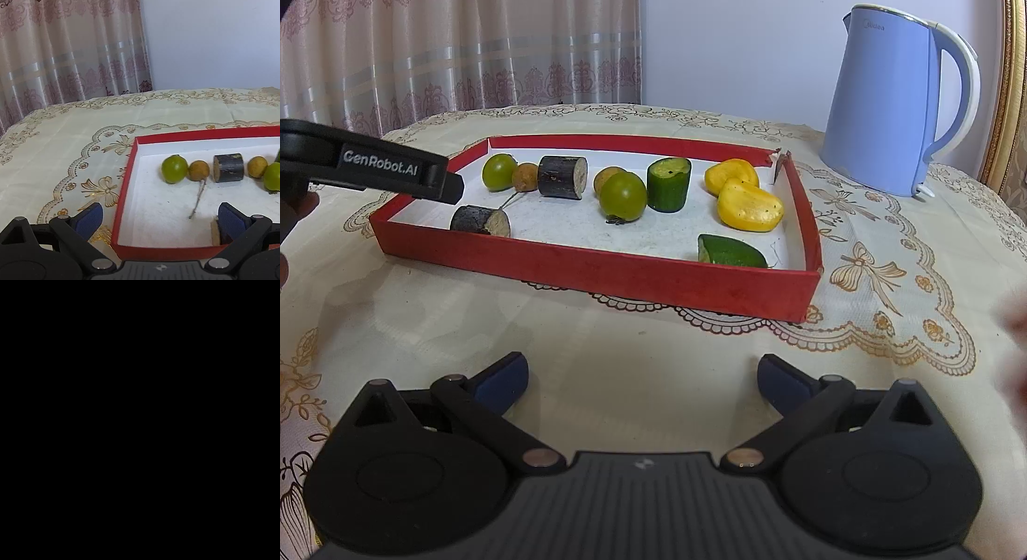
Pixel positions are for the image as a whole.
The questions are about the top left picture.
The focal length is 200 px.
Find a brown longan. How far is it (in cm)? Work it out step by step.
Location: (198, 170)
Edge pixels: (188, 170), (209, 170)
Size in the image = 209 - 188 = 21 px
Real size ~ 2.7 cm
Depth = focal length * real size / size in the image = 200 * 2.7 / 21 = 25.7 cm
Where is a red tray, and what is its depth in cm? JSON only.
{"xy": [125, 183], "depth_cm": 23.0}
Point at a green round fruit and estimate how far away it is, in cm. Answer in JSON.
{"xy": [174, 168], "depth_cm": 24.3}
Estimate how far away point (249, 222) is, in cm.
9.5
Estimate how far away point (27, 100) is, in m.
0.724
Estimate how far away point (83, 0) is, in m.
0.707
